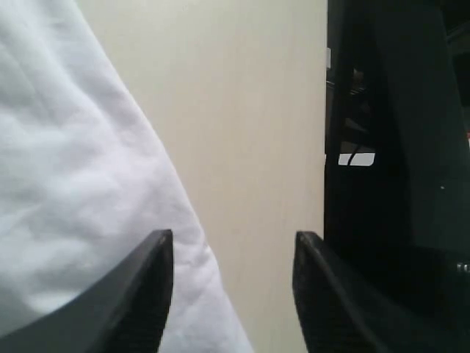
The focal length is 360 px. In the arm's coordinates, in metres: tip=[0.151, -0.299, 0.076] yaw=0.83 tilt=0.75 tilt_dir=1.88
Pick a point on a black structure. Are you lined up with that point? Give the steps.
Black structure: pixel (397, 184)
Spot straight below the gripper: (168, 258)
Gap right in the picture ~ 0.275 m
Gap up in the picture ~ 0.080 m
Picture right, in the arm's axes = (cos(yaw), sin(yaw)) = (cos(0.83), sin(0.83)) = (0.675, 0.738)
Picture up, in the arm's axes = (-sin(yaw), cos(yaw)) = (-0.738, 0.675)
Move = gap right * picture right + gap up * picture up = 0.275 * (0.675, 0.738) + 0.080 * (-0.738, 0.675) = (0.127, 0.257) m
Goal = tip + move = (0.151, -0.299) + (0.127, 0.257) = (0.278, -0.042) m
Length of the move = sqrt(0.127**2 + 0.257**2) = 0.287 m
Lined up (within 0.02 m)? 0.287 >= 0.02, so no
